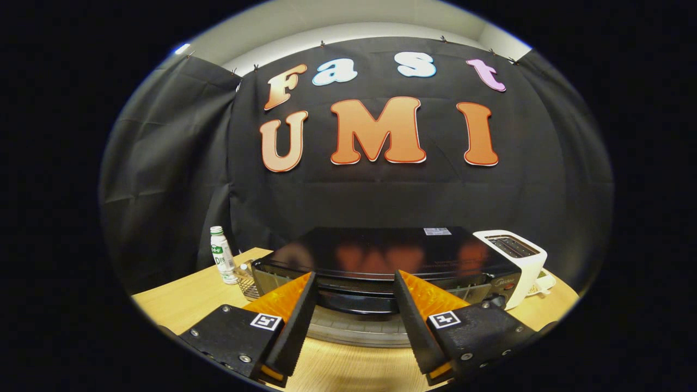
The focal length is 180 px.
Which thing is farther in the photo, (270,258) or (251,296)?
(251,296)

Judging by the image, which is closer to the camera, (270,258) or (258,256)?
(270,258)

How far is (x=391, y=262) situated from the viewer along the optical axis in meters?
0.192

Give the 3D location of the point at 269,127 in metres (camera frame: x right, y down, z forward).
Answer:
(-0.415, -0.424, 0.727)

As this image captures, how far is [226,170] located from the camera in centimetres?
79.7

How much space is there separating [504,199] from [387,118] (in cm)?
56.8

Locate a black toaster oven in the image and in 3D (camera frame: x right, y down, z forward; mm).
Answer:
(381, 253), at (35, 74, 219)

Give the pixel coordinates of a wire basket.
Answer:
(248, 286)

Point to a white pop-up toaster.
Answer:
[514, 256]

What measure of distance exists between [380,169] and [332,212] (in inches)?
10.17

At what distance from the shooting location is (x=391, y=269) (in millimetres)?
176

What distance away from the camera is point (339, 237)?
297 millimetres

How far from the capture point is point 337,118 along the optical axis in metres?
0.634

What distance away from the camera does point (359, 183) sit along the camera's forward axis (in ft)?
2.098

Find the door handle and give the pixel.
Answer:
[356,302]

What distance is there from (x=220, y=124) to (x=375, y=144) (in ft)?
3.005

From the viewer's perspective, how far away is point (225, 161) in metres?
0.784

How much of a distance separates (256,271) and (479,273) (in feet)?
0.839

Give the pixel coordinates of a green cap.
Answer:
[222,261]

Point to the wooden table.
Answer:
[179,307]

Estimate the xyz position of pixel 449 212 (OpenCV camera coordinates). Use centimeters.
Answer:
(33.5, 3.7, 56.4)

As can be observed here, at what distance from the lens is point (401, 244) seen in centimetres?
24.7

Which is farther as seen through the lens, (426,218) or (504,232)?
(426,218)
